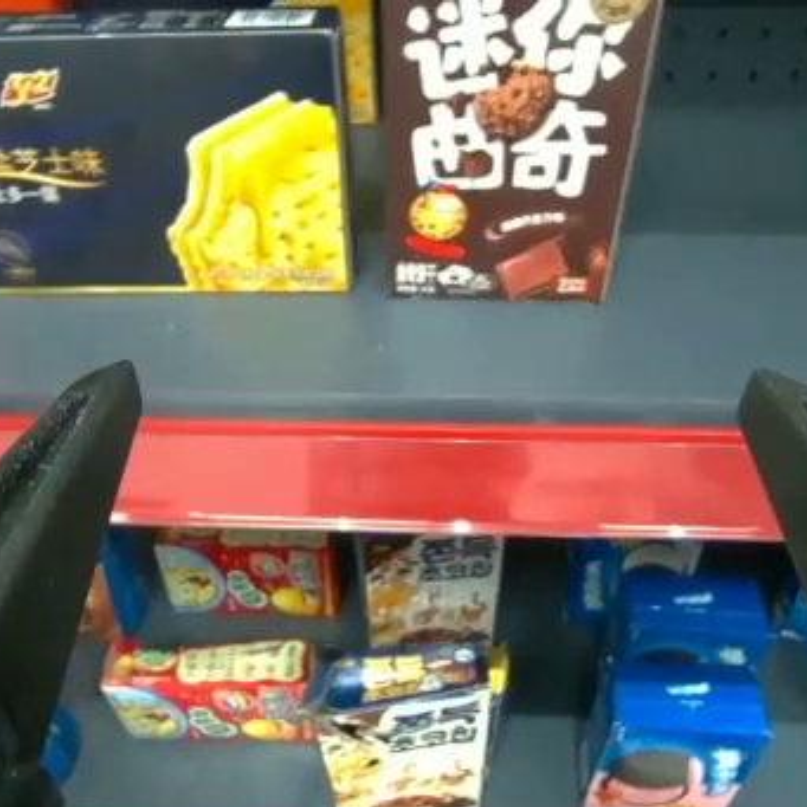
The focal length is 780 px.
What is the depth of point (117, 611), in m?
0.613
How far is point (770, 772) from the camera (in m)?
0.588
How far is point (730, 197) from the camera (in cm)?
38.7
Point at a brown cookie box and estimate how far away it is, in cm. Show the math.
Location: (512, 81)
Edges: (389, 150), (633, 150)
Apparent size = 633 − 389 = 244 px
Physical size ≈ 8.7 cm
Depth = focal length × physical size ÷ apparent size = 780 × 8.7 ÷ 244 = 27.8 cm
